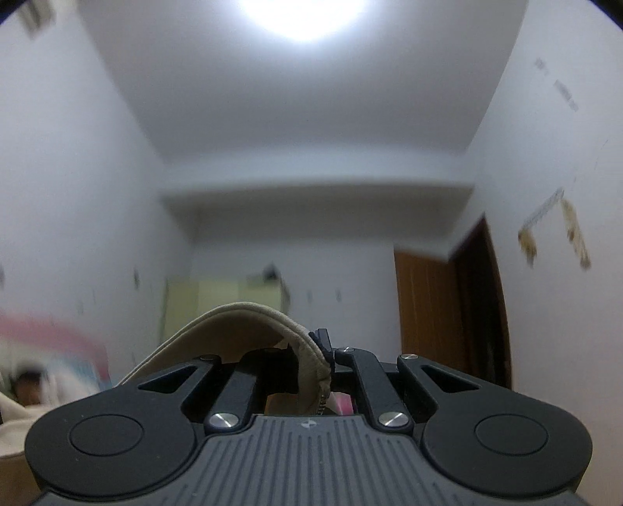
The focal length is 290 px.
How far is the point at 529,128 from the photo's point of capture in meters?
1.225

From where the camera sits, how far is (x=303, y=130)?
7.052ft

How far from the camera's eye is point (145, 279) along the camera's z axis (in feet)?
6.514

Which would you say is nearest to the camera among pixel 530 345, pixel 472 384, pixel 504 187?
pixel 472 384

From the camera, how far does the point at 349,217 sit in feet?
9.153

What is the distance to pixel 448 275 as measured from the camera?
2426 millimetres

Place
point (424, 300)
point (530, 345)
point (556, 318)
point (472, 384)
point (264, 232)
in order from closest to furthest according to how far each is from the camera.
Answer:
point (472, 384) < point (556, 318) < point (530, 345) < point (424, 300) < point (264, 232)

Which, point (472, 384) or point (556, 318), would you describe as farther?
point (556, 318)

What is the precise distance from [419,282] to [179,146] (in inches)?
93.03

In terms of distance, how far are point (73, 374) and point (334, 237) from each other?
2.384 meters

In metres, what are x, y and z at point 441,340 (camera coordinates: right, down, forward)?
(1.080, 0.593, 2.198)

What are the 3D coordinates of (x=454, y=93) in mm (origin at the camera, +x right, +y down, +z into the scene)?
(1084, -1332, 1717)

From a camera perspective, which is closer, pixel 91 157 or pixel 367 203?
pixel 91 157

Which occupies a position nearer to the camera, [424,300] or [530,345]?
[530,345]

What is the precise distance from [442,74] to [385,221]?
4.957 feet

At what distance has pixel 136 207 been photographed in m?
1.866

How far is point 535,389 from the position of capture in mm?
1288

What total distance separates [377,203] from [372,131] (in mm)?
826

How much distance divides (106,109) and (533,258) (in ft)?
9.496

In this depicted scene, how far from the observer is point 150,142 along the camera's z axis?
1.959 meters

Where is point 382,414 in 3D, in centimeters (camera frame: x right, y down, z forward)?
(1.6, 3.3, 5.9)

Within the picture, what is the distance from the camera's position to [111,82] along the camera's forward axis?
1.344m

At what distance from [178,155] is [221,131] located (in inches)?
19.32
